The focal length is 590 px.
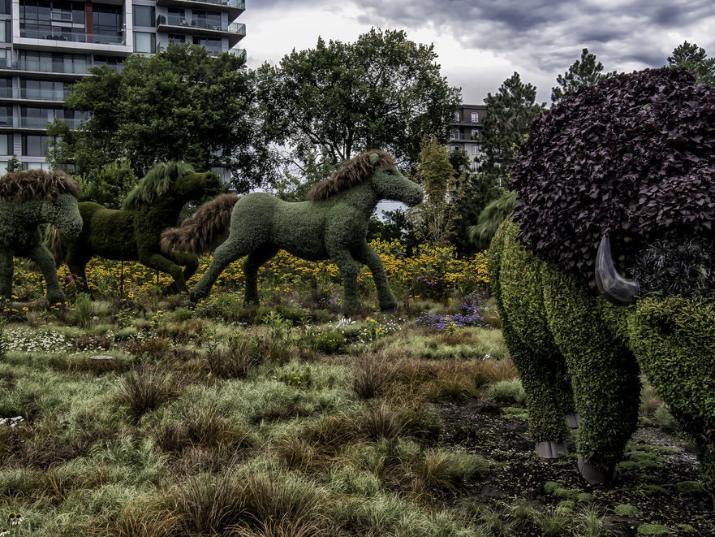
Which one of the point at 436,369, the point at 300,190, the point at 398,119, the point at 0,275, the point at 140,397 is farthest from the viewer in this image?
the point at 398,119

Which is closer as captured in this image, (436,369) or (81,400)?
(81,400)

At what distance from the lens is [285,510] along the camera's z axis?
3.81 m

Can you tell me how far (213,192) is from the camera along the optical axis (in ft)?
42.9

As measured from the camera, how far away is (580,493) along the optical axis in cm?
425

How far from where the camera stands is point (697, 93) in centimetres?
392

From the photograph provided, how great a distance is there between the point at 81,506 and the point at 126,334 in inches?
240

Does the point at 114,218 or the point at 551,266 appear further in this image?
the point at 114,218

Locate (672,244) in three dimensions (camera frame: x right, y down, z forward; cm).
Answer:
(178, -14, 338)

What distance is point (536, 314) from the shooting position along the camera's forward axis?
178 inches

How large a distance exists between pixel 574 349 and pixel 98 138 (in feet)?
108

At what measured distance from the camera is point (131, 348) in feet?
27.5

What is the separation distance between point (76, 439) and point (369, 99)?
2658 cm

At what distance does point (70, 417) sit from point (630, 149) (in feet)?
17.7

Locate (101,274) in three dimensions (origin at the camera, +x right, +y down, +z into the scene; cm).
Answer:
(-627, 16, 1444)

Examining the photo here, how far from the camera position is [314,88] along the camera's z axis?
3000 centimetres

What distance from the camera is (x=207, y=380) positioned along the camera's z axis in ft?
22.8

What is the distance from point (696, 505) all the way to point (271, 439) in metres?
3.28

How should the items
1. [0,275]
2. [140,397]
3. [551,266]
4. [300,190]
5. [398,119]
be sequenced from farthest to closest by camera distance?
1. [398,119]
2. [300,190]
3. [0,275]
4. [140,397]
5. [551,266]

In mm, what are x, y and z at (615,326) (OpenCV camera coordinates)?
(1624, 369, 3740)

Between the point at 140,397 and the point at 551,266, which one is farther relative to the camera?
the point at 140,397

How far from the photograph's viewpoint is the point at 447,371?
294 inches

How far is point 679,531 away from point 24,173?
11793mm
